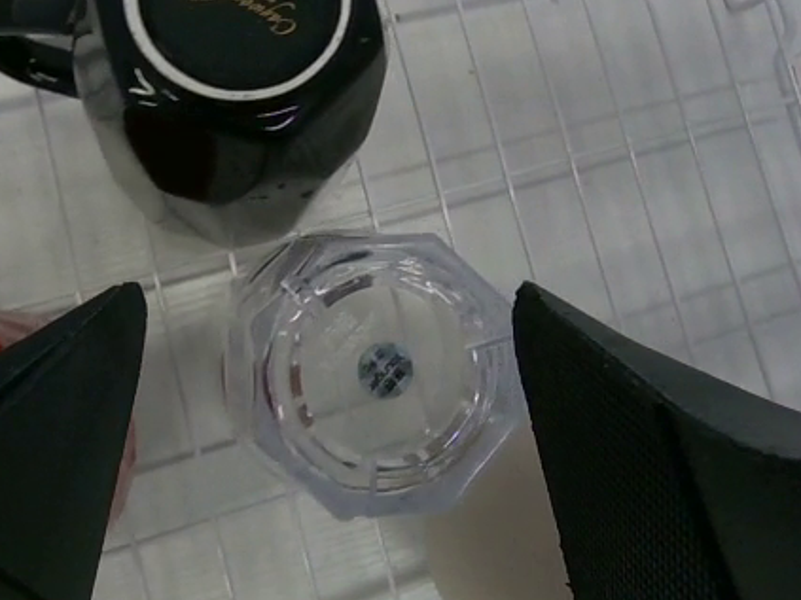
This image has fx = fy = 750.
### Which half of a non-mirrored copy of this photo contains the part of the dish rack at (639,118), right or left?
right

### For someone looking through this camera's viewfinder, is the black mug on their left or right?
left

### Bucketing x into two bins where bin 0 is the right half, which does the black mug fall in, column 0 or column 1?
column 1

